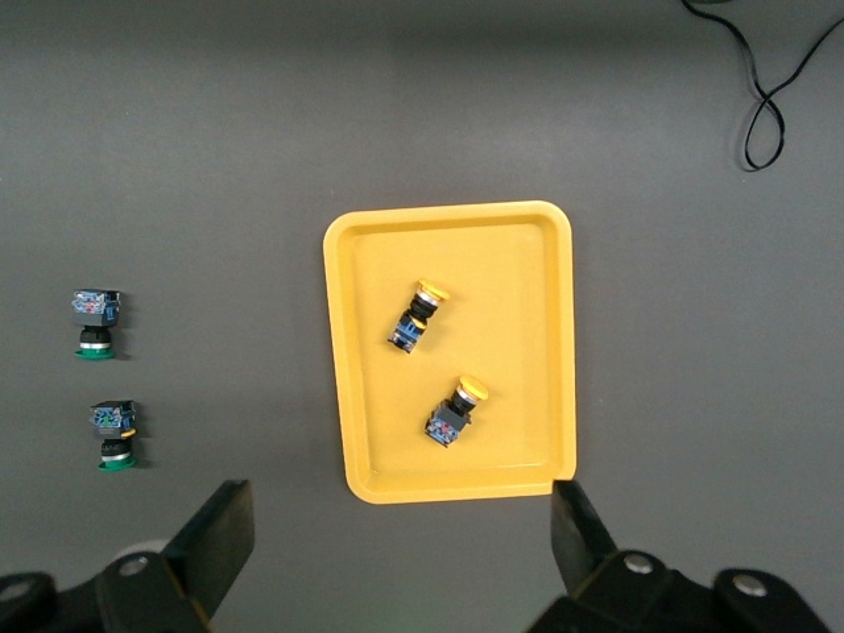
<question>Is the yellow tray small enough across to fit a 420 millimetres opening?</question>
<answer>Yes.</answer>
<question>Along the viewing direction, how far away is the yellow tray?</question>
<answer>~587 millimetres.</answer>
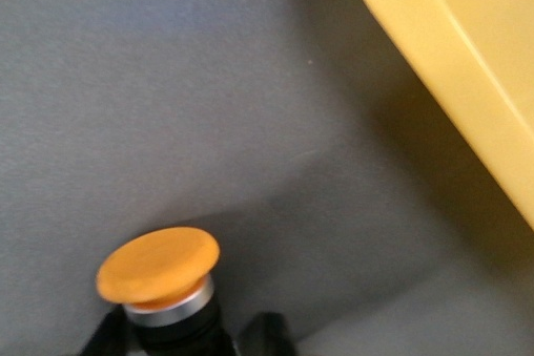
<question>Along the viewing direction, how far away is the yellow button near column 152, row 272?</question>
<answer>~112 millimetres.</answer>
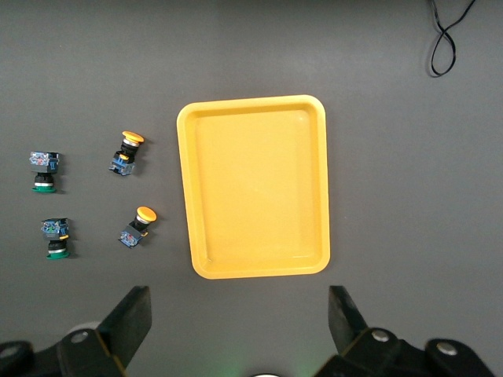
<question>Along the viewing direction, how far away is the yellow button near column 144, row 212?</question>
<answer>~580 millimetres.</answer>
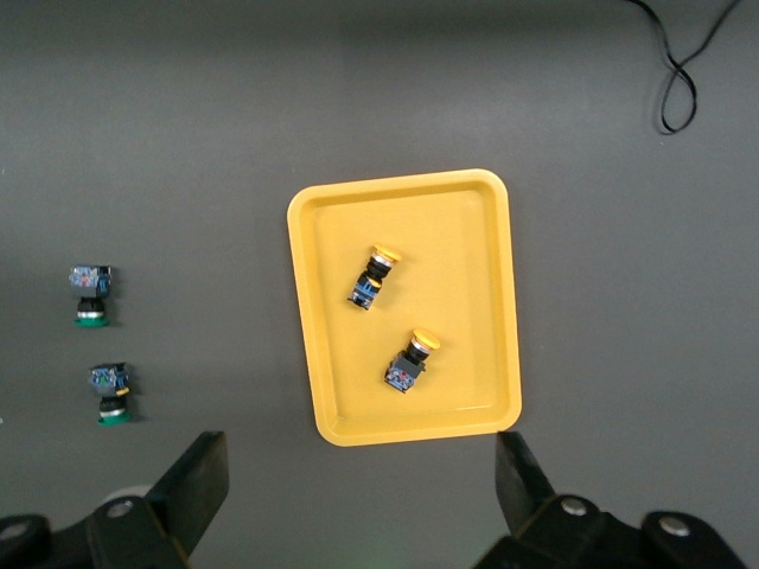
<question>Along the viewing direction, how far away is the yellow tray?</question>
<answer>~590 millimetres.</answer>
